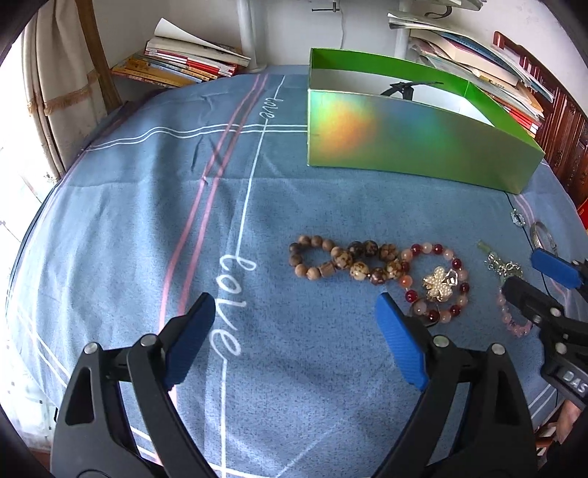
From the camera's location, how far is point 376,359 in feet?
0.349

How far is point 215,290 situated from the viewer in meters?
0.133

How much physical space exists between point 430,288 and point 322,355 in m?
0.078

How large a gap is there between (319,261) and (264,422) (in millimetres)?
104

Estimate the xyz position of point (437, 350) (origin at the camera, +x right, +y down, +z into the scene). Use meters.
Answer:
(0.052, 0.042, 0.061)

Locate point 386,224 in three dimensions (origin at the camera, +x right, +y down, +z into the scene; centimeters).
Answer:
(6.8, -0.7, 15.9)

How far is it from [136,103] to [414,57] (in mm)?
665

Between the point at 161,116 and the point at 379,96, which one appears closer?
the point at 379,96

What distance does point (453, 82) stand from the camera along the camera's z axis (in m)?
0.238

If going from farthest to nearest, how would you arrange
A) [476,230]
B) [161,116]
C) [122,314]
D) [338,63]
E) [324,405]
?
1. [161,116]
2. [338,63]
3. [476,230]
4. [122,314]
5. [324,405]

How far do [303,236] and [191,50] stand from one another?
437 mm

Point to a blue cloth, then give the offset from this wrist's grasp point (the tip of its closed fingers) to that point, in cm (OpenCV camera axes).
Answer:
[294,191], offset (0.1, -6.8, 4.8)

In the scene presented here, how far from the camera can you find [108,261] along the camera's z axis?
5.76 inches

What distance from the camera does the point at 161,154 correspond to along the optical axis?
0.217 m

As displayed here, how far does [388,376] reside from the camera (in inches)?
3.92

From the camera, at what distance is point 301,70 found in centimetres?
40.7

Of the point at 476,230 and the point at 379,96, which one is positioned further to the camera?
the point at 476,230

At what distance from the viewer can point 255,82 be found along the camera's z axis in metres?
0.331
